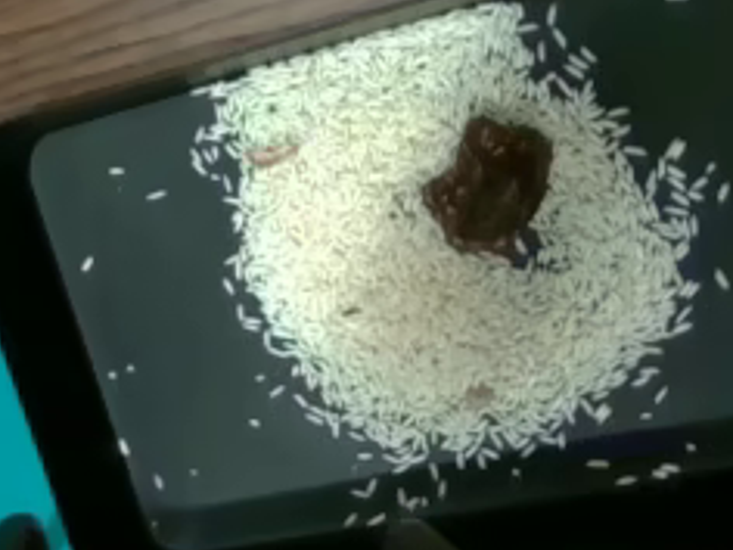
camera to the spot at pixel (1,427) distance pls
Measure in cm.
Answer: 37.0 cm
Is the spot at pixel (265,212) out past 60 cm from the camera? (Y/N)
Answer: N
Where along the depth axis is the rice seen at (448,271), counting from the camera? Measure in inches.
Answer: 13.3 in
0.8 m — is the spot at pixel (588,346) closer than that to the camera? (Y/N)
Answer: Y
